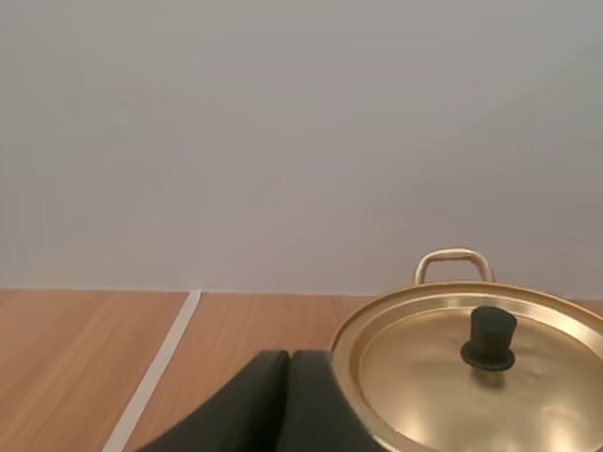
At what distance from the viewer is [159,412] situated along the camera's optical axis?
1.223ft

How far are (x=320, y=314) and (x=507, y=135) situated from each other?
0.698 feet

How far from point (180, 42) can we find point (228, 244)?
0.555 feet

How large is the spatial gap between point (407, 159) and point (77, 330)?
11.83 inches

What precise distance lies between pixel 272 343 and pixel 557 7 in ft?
1.082

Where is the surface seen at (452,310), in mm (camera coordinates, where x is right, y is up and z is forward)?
(95, -53, 347)

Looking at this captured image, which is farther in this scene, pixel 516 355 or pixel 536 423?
pixel 516 355

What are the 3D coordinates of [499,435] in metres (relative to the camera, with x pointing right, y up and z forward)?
(0.088, -0.093, 0.240)

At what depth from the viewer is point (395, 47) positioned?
0.425 metres

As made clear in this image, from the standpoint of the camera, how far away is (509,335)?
272 mm

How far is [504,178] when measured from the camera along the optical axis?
0.452 meters

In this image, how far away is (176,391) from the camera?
1.286 ft

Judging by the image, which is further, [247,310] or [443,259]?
[247,310]

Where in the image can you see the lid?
[567, 398]

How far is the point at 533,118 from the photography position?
0.432m

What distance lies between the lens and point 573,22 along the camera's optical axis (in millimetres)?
402

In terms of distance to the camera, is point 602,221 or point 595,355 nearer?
point 595,355

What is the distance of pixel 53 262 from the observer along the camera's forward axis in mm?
528
